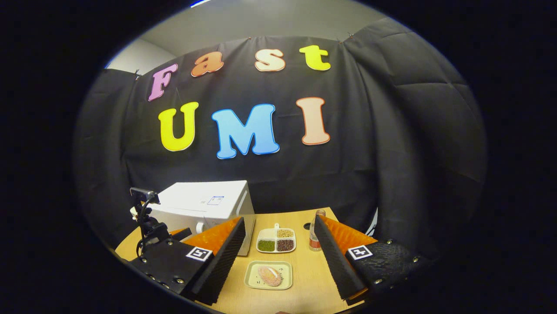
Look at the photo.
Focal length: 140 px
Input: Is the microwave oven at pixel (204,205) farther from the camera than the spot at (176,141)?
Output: Nope.
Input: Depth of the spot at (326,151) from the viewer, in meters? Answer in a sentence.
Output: The depth of the spot at (326,151) is 0.730 m.
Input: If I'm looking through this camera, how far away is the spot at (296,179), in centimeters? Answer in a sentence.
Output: From the lens, the spot at (296,179) is about 74.4 cm away.
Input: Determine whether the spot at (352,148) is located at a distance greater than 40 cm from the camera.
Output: Yep.
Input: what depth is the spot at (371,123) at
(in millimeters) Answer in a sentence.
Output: Relative to the camera, the spot at (371,123) sits at a depth of 597 mm.
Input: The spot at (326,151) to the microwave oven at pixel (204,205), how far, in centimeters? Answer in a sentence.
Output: Taking depth into account, the spot at (326,151) and the microwave oven at pixel (204,205) are 64.6 cm apart.
